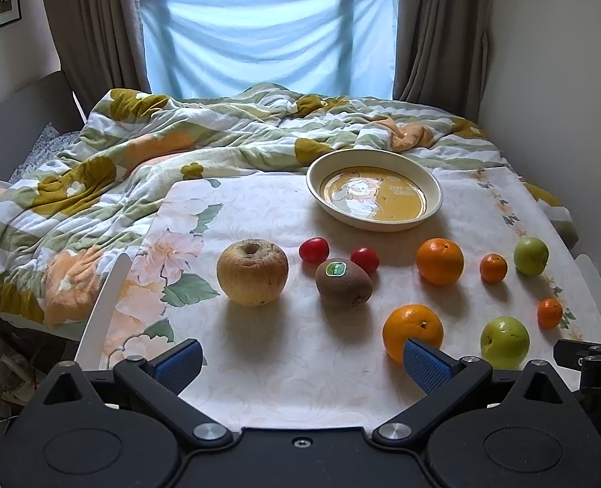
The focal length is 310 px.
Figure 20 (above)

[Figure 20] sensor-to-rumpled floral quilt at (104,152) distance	86.1 cm.
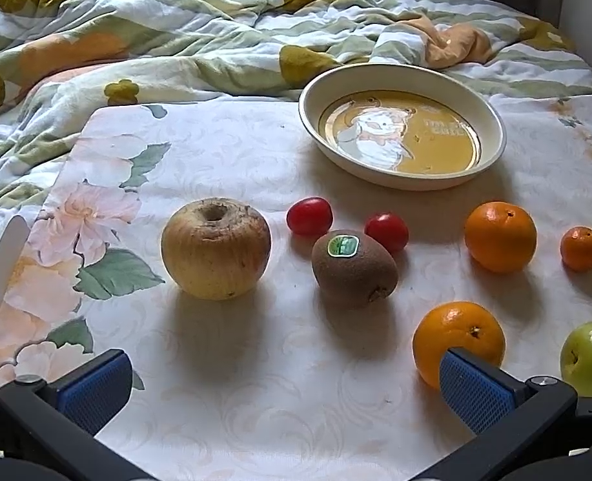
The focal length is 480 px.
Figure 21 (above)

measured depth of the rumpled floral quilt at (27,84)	85.3 cm.
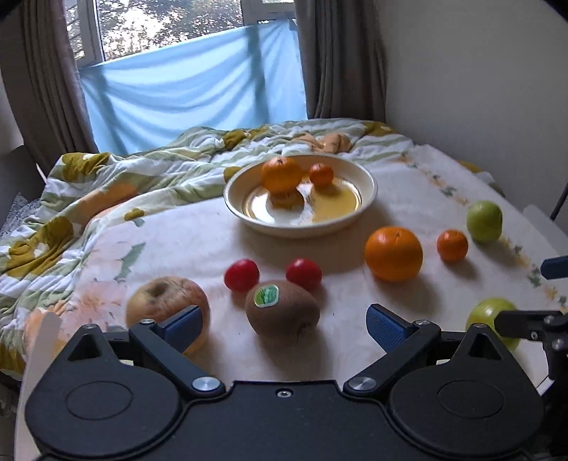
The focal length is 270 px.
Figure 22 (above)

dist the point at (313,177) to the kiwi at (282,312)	23.6 cm.
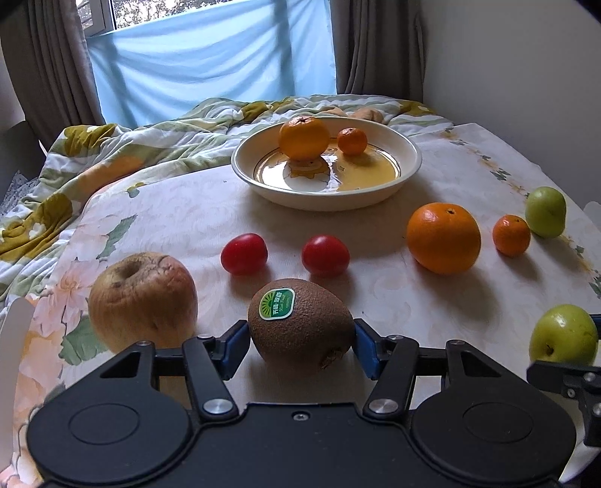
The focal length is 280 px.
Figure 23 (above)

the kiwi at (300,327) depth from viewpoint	11.7 cm.
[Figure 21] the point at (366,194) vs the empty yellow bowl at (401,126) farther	The empty yellow bowl at (401,126).
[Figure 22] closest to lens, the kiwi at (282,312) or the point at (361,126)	The kiwi at (282,312).
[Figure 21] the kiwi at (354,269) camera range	30.1 cm.
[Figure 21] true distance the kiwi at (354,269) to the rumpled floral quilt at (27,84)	88.1 cm.
